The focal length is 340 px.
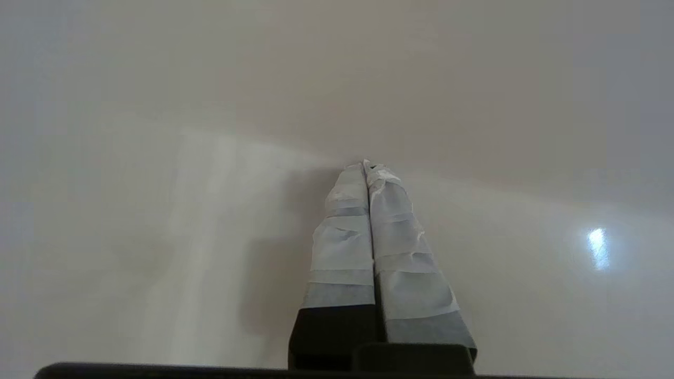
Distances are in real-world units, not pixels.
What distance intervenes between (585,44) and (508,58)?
0.099ft

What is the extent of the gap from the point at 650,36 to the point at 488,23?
0.204 ft

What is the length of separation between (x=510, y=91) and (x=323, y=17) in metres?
0.076

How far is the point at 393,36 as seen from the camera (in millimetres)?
126

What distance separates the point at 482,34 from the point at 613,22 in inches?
1.99

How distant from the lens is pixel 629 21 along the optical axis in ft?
0.418

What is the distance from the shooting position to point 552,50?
127 millimetres

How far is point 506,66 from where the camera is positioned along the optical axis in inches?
5.01

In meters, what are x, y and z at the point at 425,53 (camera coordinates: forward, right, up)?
(0.127, 0.032, 0.051)

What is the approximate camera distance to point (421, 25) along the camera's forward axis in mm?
126

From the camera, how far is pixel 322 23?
0.126 m

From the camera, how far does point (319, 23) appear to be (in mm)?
125

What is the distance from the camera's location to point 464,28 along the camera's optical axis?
126 millimetres

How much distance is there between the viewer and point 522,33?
0.127 meters

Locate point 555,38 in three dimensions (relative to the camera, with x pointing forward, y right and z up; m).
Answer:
(0.127, 0.082, 0.058)

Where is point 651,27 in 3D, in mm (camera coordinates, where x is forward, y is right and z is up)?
(128, 118, 62)
